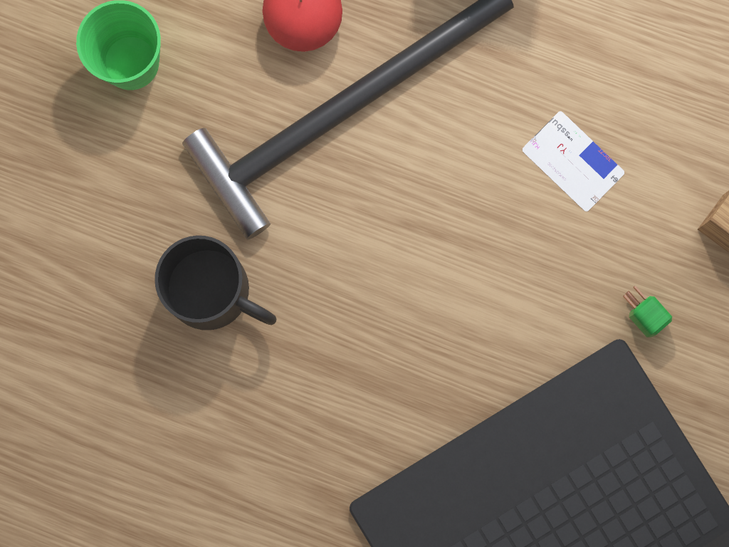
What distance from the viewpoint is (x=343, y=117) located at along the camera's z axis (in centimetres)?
151.7

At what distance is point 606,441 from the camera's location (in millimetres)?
1487

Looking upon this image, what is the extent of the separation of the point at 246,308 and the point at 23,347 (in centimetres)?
22.8

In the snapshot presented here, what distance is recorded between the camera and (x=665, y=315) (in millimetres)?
1477

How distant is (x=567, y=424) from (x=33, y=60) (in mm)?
613

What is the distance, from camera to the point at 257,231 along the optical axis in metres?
1.507

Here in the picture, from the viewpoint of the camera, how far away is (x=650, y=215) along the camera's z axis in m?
1.525

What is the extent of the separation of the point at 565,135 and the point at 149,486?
1.678 feet

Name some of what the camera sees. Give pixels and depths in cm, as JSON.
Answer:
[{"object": "hammer", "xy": [327, 116], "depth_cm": 151.1}, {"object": "mug", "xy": [205, 284], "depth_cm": 151.4}]

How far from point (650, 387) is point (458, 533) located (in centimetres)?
22.3

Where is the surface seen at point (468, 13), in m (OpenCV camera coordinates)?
(0.098, -0.245, 1.523)

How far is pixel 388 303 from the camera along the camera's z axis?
151.5cm

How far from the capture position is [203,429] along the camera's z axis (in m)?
1.502

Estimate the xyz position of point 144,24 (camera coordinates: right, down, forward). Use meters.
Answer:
(-0.205, -0.231, 1.500)

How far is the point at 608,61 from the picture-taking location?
5.061 ft
